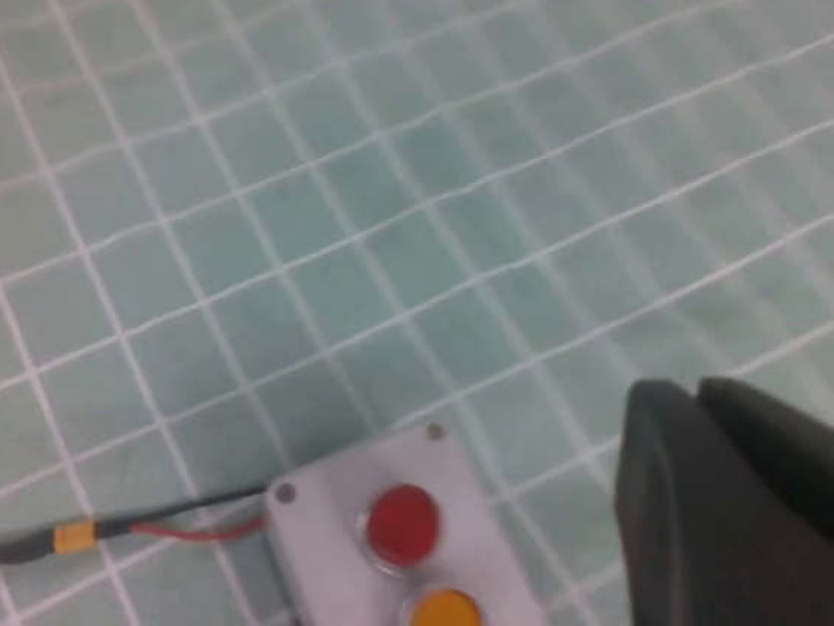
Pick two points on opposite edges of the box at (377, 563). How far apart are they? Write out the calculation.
True size ≈ 8.0 cm
Endpoints: (294, 597), (493, 517)
Apparent size = sqrt((493 - 294)^2 + (597 - 517)^2) = 214 px
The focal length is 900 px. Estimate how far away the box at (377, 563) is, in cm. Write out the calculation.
Depth = focal length * true size / apparent size = 900 * 8.0 / 214 = 33.6 cm
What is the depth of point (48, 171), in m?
0.457
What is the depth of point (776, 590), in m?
0.061
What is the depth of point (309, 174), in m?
0.471
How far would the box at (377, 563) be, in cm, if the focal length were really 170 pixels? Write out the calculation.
Depth = focal length * true size / apparent size = 170 * 8.0 / 214 = 6.4 cm
